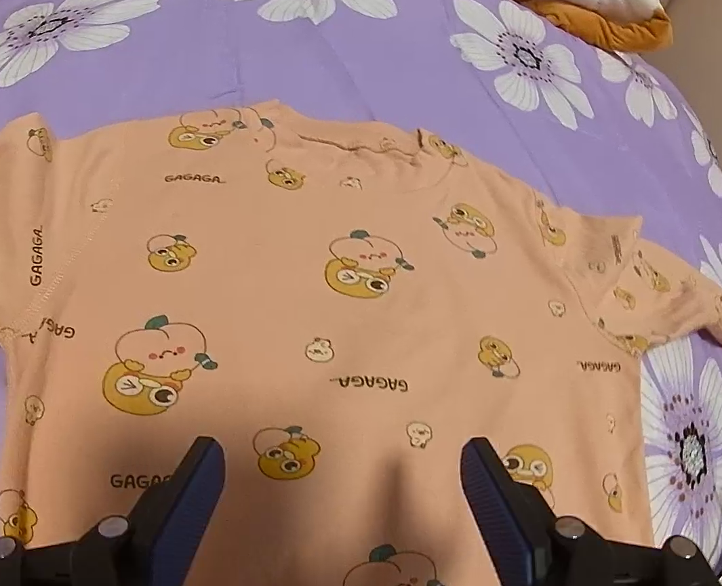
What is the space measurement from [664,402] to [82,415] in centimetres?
35.4

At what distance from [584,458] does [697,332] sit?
9.74 inches

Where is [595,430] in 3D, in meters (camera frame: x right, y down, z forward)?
(0.133, 0.074, 0.198)

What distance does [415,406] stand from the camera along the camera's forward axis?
0.175 meters

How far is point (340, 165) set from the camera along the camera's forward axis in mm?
250

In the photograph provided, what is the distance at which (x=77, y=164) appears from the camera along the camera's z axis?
0.196 meters

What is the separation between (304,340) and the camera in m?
0.179

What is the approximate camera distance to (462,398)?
0.185m

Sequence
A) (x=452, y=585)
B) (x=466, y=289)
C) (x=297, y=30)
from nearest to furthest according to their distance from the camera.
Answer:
(x=452, y=585)
(x=466, y=289)
(x=297, y=30)

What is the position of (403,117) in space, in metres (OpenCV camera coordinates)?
(0.034, -0.141, 0.312)

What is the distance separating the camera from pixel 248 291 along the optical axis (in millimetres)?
185

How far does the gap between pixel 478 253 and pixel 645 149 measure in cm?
48.7

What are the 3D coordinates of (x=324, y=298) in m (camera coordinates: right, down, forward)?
(-0.017, 0.002, 0.195)

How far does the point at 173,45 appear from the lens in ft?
0.976

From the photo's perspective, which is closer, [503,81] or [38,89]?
[38,89]

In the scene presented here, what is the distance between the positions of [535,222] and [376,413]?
19.7cm

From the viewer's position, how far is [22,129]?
0.167 m

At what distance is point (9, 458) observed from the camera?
0.108 meters

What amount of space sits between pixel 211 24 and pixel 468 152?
0.280 m

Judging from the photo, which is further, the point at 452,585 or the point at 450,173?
the point at 450,173

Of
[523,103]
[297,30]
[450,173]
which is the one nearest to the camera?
[450,173]

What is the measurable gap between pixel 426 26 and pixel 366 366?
0.437 meters

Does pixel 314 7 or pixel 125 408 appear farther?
pixel 314 7
